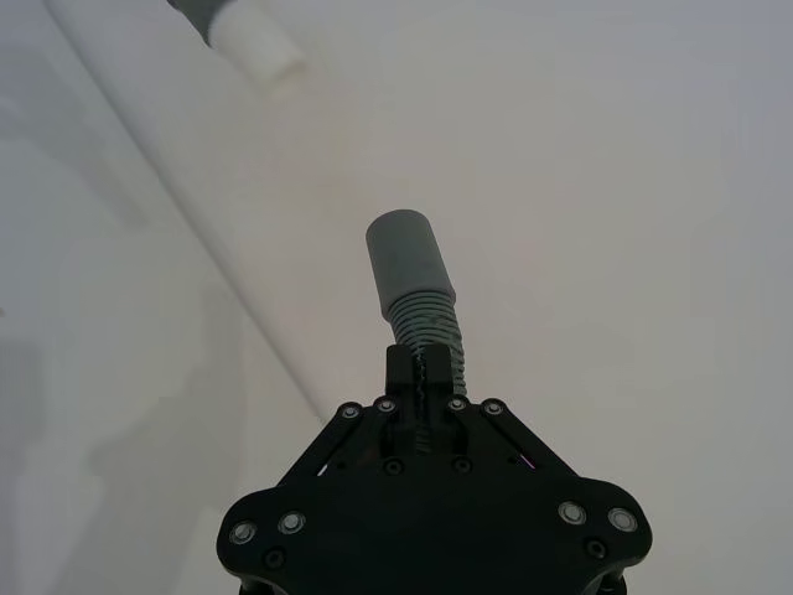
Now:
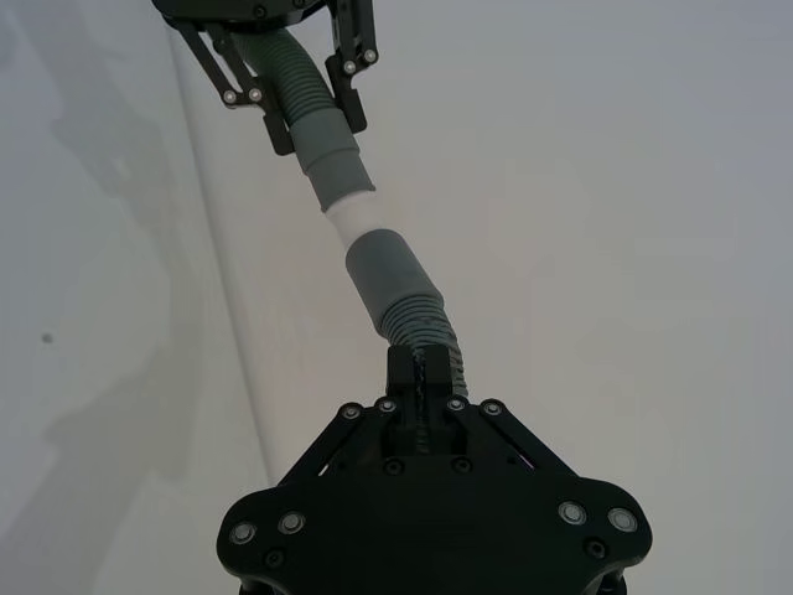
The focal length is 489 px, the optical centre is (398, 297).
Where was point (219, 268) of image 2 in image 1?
[188, 222]
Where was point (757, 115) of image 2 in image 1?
out of view
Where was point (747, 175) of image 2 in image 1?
out of view
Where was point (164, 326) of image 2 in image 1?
[149, 298]
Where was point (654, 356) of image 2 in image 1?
[677, 153]
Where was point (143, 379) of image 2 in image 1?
[147, 357]
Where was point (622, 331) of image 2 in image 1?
[635, 139]
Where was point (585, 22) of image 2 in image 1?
out of view
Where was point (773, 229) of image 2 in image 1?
out of view
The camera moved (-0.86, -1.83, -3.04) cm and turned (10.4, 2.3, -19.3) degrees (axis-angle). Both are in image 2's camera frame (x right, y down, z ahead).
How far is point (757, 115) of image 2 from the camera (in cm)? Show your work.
Match in image 1: out of view, so can't triangulate
Estimated depth ~ 42.1 cm
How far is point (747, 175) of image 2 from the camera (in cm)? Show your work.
Match in image 1: out of view, so can't triangulate
Estimated depth ~ 41.6 cm
